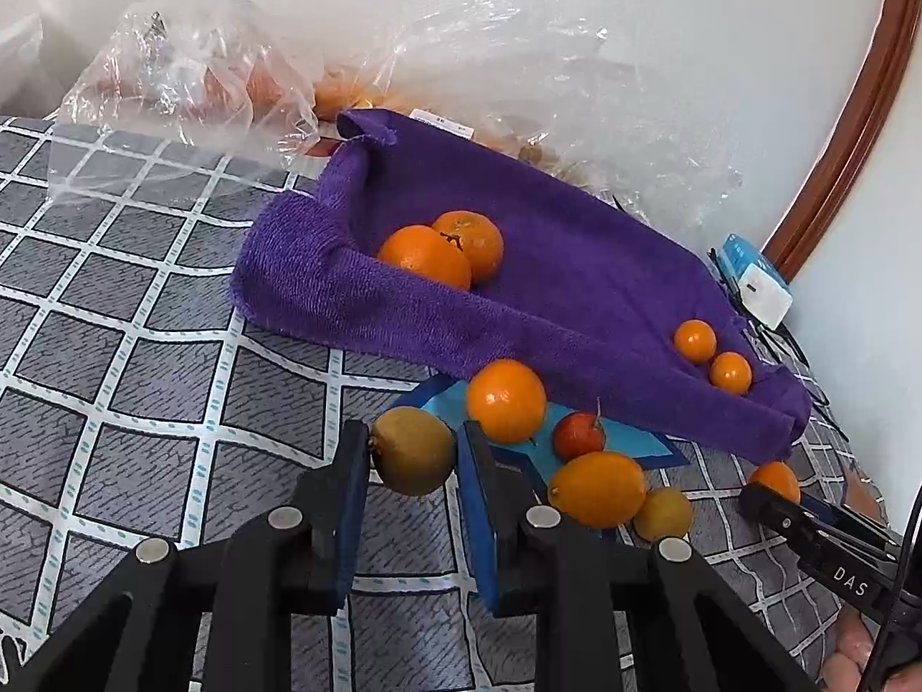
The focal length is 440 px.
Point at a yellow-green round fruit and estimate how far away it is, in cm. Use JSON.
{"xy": [667, 511], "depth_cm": 14.8}
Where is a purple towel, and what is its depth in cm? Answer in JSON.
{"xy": [587, 297], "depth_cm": 27.7}
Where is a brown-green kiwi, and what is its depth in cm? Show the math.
Position in the image: (412, 443)
Edges: (412, 406), (412, 495)
Span in the image = 495 - 406 = 89 px
True span: about 2.4 cm
Depth = focal length * true span / span in the image = 440 * 2.4 / 89 = 11.9 cm
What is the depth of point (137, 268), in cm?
16.5
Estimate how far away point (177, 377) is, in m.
0.137
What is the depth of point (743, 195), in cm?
51.2
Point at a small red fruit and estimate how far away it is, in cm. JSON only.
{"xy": [579, 433], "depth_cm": 16.9}
